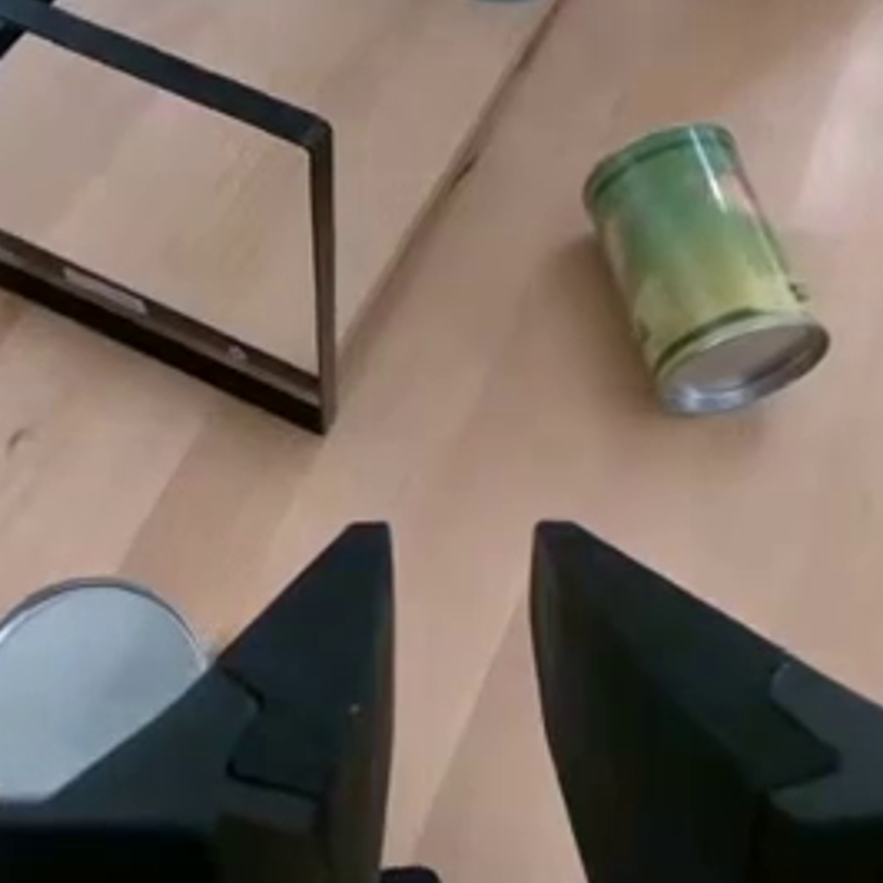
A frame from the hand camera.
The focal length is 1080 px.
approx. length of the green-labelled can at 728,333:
11.4 cm
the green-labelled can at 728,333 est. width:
6.2 cm
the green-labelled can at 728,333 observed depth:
39.3 cm
